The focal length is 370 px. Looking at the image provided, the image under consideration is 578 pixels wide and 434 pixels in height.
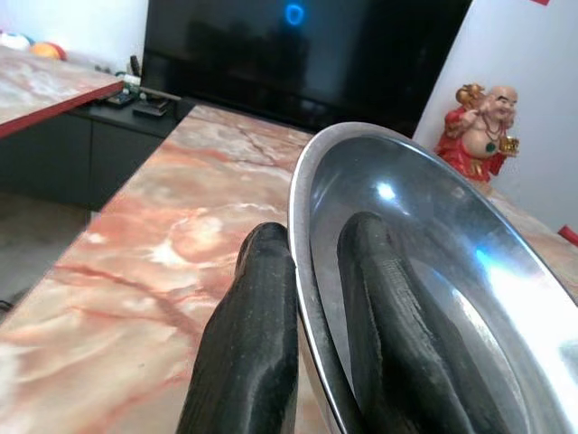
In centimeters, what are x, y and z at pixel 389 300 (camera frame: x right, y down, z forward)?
(1.7, 1.4, 6.5)

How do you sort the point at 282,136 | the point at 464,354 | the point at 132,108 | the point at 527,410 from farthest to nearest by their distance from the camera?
1. the point at 132,108
2. the point at 282,136
3. the point at 527,410
4. the point at 464,354

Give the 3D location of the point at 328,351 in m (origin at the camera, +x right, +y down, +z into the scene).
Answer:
(0.006, 0.025, 0.069)

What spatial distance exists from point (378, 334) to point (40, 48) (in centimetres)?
159.5

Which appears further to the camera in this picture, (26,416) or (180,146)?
(180,146)

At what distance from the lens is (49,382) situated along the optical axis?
0.687 ft

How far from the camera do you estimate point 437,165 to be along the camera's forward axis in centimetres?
18.3

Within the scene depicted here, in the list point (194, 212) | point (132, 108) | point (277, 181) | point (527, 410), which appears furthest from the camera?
point (132, 108)

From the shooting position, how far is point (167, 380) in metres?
0.23

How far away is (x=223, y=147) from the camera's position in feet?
2.20

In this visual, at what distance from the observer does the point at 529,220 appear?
83.5 cm

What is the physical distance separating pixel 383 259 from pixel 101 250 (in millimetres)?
311

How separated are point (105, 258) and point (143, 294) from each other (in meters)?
0.06

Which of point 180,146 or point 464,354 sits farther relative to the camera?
point 180,146

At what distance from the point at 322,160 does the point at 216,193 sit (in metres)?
0.38

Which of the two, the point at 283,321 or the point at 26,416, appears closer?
the point at 283,321

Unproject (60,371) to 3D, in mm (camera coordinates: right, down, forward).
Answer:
(-140, 91, 217)

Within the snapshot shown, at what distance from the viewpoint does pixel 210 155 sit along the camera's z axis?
617 mm

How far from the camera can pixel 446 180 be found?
0.19m

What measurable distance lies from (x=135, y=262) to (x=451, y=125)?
4.352ft

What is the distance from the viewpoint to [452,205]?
19.2 centimetres

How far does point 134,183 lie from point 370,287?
439 millimetres

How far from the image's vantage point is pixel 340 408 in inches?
2.50
